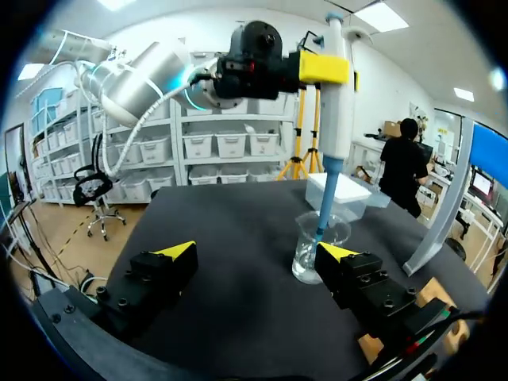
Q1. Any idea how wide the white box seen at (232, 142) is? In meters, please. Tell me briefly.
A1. Something like 0.25 meters.

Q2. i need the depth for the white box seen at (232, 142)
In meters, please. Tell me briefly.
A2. Roughly 1.50 meters.

